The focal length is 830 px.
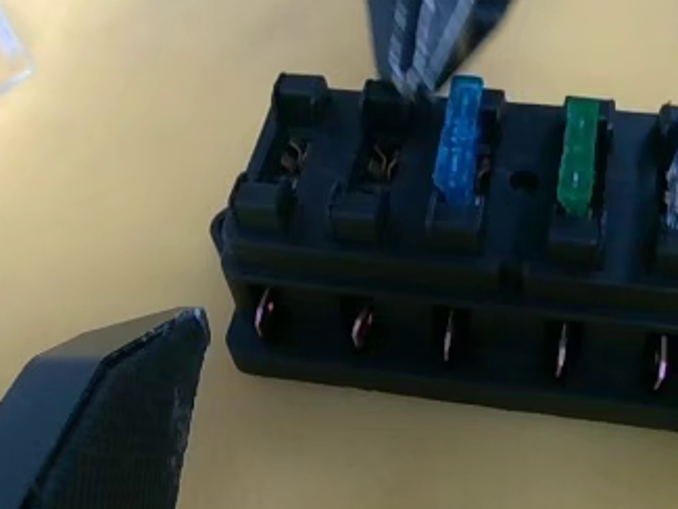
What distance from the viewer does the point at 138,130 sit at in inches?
6.81

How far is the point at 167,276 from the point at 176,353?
6.1 centimetres

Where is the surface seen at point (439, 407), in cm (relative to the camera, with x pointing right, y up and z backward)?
(1.6, -2.5, -13.1)

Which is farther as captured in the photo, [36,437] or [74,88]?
[74,88]

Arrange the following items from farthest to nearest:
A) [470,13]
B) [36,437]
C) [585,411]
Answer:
[585,411] > [470,13] > [36,437]

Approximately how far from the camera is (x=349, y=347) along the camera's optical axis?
0.424 ft

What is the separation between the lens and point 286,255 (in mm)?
120

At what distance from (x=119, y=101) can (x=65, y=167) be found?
0.020 meters

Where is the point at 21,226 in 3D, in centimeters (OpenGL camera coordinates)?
(-6.1, 0.5, -16.3)

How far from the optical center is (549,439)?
0.411ft

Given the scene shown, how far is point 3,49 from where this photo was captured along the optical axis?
7.57 inches

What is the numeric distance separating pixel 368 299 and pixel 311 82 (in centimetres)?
3.6

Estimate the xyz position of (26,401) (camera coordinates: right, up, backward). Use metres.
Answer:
(-0.027, -0.013, -0.072)

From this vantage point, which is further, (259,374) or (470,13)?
(259,374)

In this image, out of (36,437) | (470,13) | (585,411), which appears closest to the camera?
(36,437)

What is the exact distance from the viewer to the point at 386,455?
0.419 ft

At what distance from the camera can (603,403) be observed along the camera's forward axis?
0.120m

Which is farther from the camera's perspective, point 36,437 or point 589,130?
point 589,130

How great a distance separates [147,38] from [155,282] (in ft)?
0.218

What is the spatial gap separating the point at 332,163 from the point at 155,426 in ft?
0.180

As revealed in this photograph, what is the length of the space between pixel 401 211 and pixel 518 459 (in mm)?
42

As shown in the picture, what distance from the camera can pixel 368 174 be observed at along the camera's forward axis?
12.8 centimetres

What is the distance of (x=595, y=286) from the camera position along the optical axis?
111 millimetres
